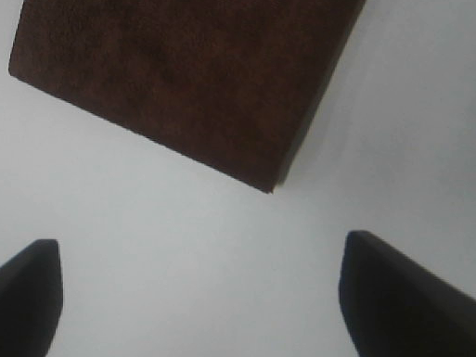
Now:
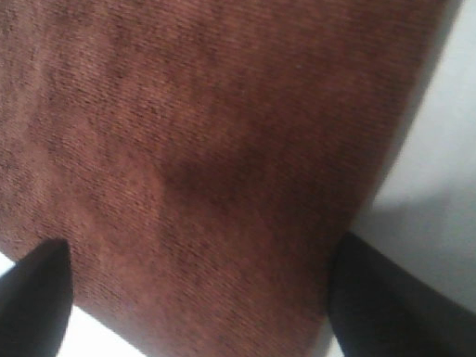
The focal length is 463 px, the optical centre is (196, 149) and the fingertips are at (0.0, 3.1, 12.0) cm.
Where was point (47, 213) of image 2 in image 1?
[114, 60]
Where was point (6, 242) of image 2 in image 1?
[71, 85]
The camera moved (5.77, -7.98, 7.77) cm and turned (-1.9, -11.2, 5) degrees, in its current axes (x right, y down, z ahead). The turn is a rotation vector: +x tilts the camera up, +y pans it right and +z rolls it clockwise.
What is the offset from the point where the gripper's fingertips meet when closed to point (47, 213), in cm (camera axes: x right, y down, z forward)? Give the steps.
Same point in image 1: (114, 60)
Lens distortion: small
Corrected for the turn = (114, 60) rotated by (1.9, 11.2, -5) degrees = (197, 49)
Disparity in y = 49 − 213 = -164 px
Pixels from centre = 49 − 149 = -100 px
Depth = (focal length × move down − pixels from centre × move ahead) / disparity = (463 × (-7.98) − (-100) × 7.77) / (-164) = (-3694.74 − (-777)) / (-164) = -2917.74 / (-164) = 17.8 cm
Right of the camera = (x − centre x) × depth / focal length = (47 − 196) × 17.8 / 463 = -5.7 cm
Down from the camera = (y − centre y) × depth / focal length = (213 − 149) × 17.8 / 463 = 2.5 cm
Offset = (right, down, depth) − fingertips = (-5.7, 2.5, 17.8) − (0.0, 3.1, 12.0) = (-5.7, -0.6, 5.8) cm
Between the fingers? no
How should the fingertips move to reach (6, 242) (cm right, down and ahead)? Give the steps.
Same point in image 1: (71, 85)
Lens distortion: small
Corrected for the turn = (71, 85) rotated by (1.9, 11.2, -5) degrees = (158, 79)
Disparity in y = 79 − 242 = -163 px
Pixels from centre = 79 − 149 = -70 px
Depth = (focal length × move down − pixels from centre × move ahead) / disparity = (463 × (-7.98) − (-70) × 7.77) / (-163) = (-3694.74 − (-543.9)) / (-163) = -3150.84 / (-163) = 19.3 cm
Right of the camera = (x − centre x) × depth / focal length = (6 − 196) × 19.3 / 463 = -7.9 cm
Down from the camera = (y − centre y) × depth / focal length = (242 − 149) × 19.3 / 463 = 3.9 cm
Offset = (right, down, depth) − fingertips = (-7.9, 3.9, 19.3) − (0.0, 3.1, 12.0) = (-7.9, 0.8, 7.3) cm
Between the fingers? no
